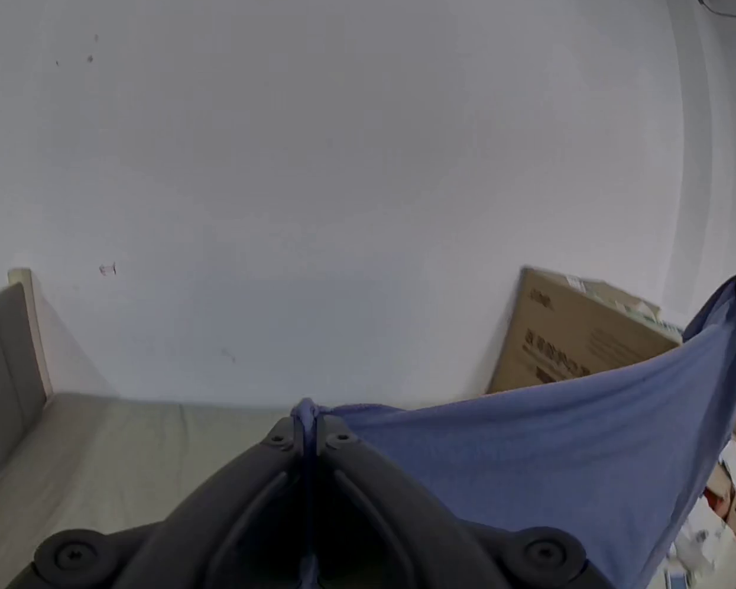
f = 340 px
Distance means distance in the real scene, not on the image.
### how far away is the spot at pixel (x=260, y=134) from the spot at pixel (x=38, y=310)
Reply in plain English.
~31.7 in

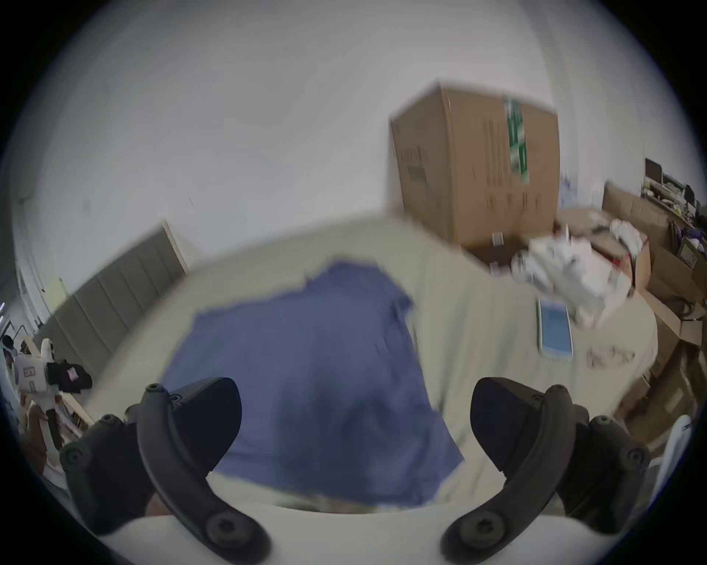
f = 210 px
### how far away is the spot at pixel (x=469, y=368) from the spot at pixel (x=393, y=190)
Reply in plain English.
~41.1 in

